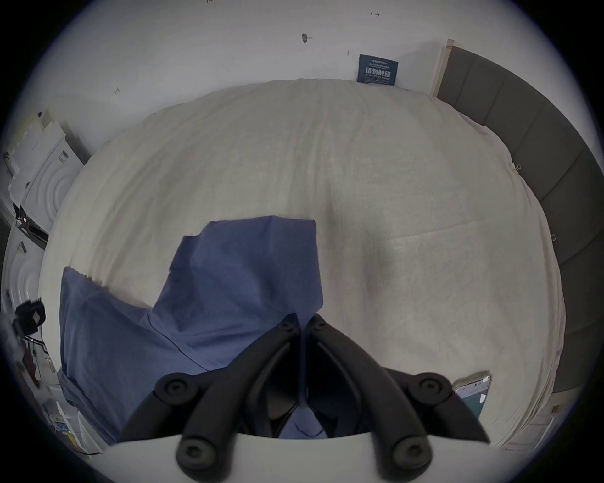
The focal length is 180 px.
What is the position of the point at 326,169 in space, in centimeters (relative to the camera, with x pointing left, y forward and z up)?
(-3.1, 21.7, 9.3)

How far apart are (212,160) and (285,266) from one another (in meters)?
0.215

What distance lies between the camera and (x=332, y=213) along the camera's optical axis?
0.188 meters

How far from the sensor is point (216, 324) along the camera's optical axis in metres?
0.155

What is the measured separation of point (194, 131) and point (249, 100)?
17.6 cm

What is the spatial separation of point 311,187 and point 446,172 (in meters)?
0.229

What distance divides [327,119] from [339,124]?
1.09 inches

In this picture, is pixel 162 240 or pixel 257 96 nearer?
pixel 162 240

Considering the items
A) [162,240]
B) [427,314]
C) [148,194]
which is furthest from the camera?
[148,194]

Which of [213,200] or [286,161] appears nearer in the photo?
[213,200]

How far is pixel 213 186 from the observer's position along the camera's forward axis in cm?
21.7

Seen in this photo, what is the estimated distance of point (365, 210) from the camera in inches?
7.43

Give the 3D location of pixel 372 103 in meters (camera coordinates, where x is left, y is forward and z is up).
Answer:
(-0.172, 0.326, 0.334)

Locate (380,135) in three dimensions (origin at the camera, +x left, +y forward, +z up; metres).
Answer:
(-0.136, 0.254, 0.183)

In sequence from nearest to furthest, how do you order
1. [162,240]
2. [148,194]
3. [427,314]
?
1. [427,314]
2. [162,240]
3. [148,194]

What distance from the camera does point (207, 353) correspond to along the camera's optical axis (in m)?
0.147

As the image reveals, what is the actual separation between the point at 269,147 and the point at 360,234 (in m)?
0.190

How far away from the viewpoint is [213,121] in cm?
31.9

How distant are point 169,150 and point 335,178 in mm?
353

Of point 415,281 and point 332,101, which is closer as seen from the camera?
point 415,281

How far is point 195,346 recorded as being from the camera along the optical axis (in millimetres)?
150

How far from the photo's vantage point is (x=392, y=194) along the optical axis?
0.650 feet

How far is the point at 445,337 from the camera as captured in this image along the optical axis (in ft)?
0.416
